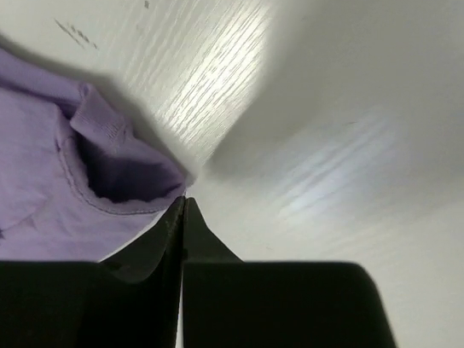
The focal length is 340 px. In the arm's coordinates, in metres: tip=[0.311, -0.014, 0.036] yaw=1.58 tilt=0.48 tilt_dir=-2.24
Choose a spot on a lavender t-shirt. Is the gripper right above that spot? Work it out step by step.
Lavender t-shirt: at (34, 172)
Spot straight below the gripper: (200, 183)
Offset right in the picture ≈ -0.099 m
Offset up in the picture ≈ -0.012 m (measured in the arm's xy plane; from this camera angle, the point appears above the landing spot)
Picture right, in the arm's axes = (cos(yaw), sin(yaw)) = (cos(1.58), sin(1.58)) = (-0.009, 1.000)
Picture up, in the arm's axes = (-sin(yaw), cos(yaw)) = (-1.000, -0.009)
Move = offset right * picture right + offset up * picture up = -0.099 * (-0.009, 1.000) + (-0.012) * (-1.000, -0.009) = (0.013, -0.099) m
New position = tip + move = (0.311, -0.014) + (0.013, -0.099) = (0.324, -0.113) m
Length of the move = sqrt(0.013^2 + (-0.099)^2) = 0.100 m
Lined up (within 0.02 m)? 0.100 >= 0.02, so no
